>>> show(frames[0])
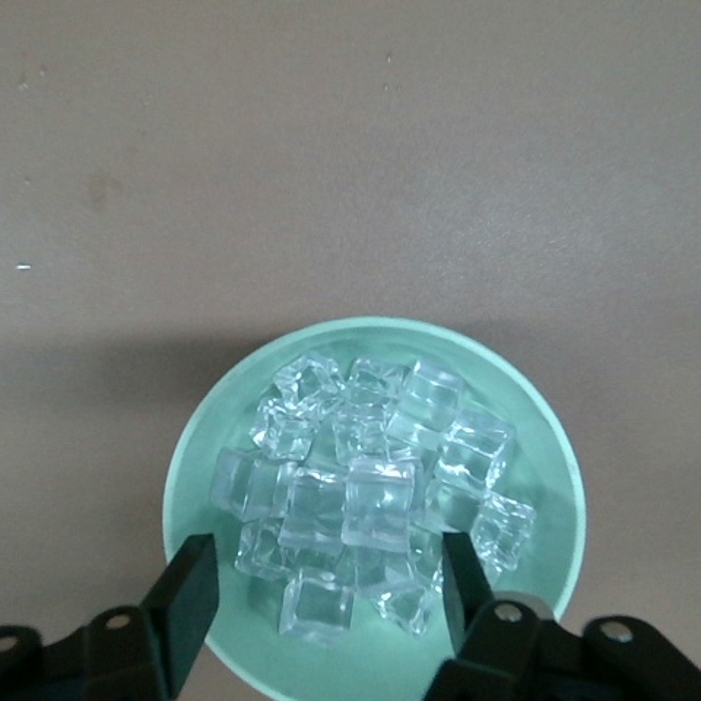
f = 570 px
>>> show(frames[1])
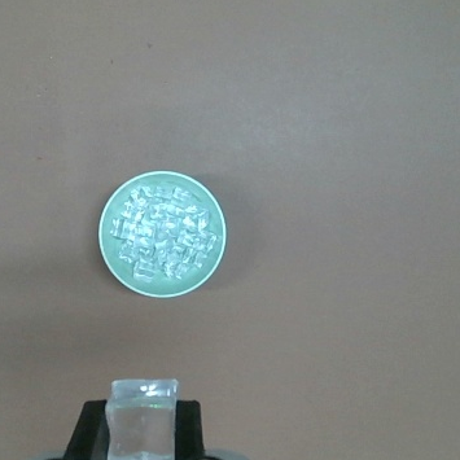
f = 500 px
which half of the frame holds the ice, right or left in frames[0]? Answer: Right
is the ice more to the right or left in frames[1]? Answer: Left
